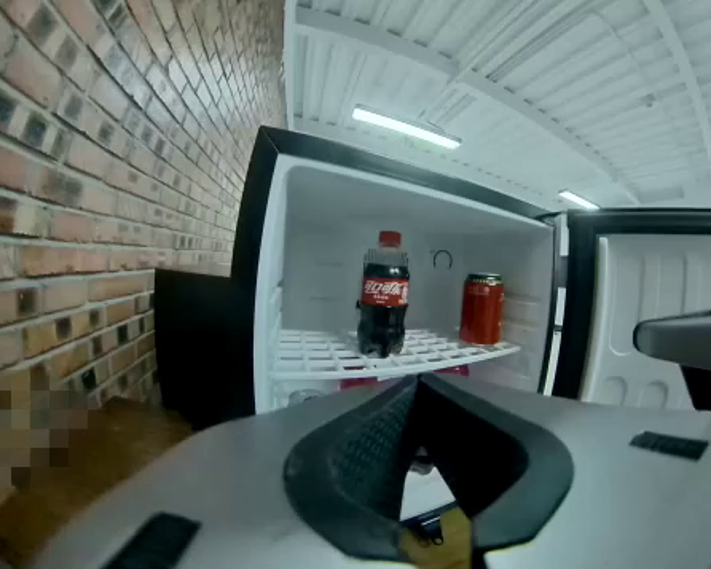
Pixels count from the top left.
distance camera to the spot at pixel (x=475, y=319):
33.1 cm
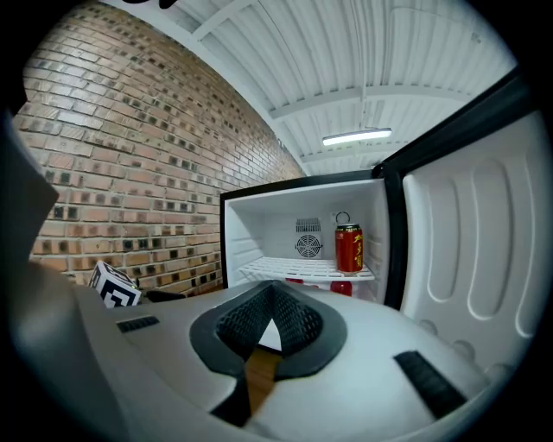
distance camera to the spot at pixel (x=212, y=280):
72.5 cm
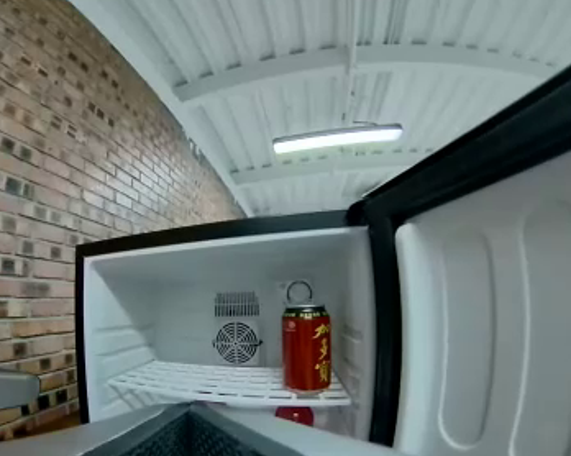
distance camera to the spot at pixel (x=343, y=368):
31.0 cm
